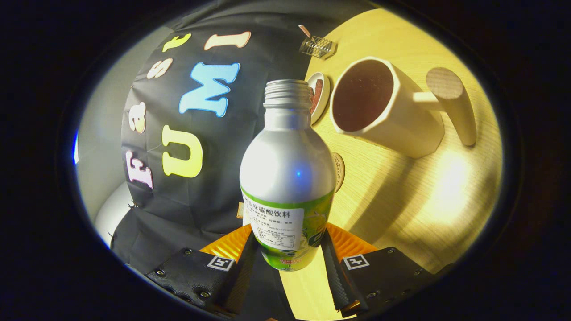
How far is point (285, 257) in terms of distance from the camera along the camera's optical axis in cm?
10.5

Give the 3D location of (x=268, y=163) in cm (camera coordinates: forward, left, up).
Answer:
(7.5, 1.1, 0.2)

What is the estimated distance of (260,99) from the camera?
0.631 metres

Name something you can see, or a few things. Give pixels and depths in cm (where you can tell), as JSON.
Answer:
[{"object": "tabletop", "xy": [401, 200], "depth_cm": 14.5}, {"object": "small round coaster", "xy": [340, 172]}, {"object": "bottle", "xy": [287, 174], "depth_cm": 7.3}, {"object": "cup", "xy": [383, 107]}]

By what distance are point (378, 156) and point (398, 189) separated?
0.069 metres

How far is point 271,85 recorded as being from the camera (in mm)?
73

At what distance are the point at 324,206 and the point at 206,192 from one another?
0.843 metres

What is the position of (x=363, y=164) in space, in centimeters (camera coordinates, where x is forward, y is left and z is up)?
(22.6, -12.4, 0.3)

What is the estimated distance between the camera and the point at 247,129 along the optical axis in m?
0.672

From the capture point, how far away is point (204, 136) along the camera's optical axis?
25.21 inches

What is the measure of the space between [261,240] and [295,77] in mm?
784

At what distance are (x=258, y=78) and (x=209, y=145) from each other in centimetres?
46.0

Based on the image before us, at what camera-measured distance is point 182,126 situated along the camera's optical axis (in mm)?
597

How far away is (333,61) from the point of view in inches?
13.83

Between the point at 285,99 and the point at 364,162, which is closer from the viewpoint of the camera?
the point at 285,99

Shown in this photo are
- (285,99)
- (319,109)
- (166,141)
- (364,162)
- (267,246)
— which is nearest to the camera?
(285,99)

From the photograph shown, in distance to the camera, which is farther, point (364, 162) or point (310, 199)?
point (364, 162)

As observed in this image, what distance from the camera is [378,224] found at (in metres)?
0.172
